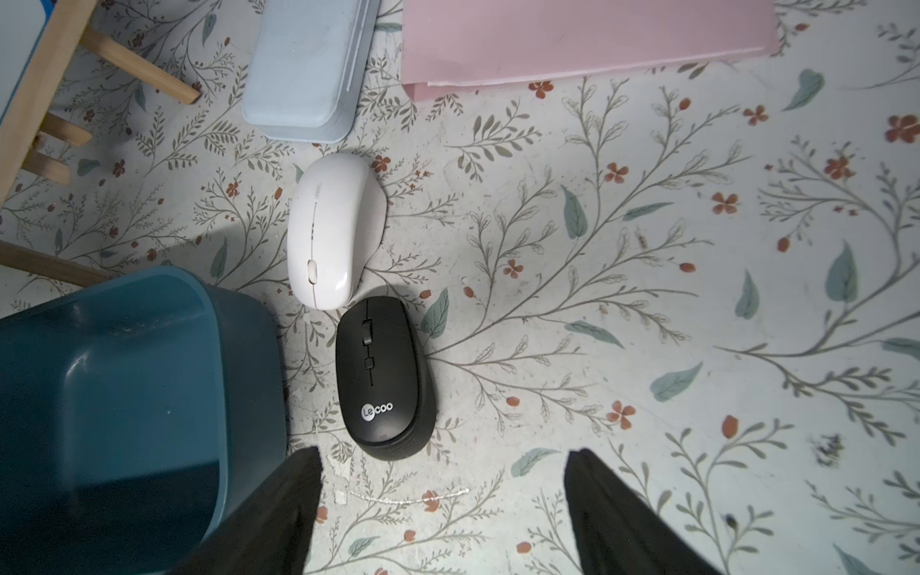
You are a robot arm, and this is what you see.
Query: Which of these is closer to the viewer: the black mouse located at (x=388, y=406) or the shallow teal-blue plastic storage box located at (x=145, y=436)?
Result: black mouse
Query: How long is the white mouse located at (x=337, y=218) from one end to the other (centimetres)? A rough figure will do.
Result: 11
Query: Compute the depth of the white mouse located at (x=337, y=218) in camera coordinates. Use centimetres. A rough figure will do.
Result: 22
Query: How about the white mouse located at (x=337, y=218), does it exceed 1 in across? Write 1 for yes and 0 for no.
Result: 1
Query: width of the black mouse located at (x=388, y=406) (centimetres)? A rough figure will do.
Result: 6
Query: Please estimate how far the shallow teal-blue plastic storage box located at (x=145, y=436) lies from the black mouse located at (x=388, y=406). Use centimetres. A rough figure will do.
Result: 23
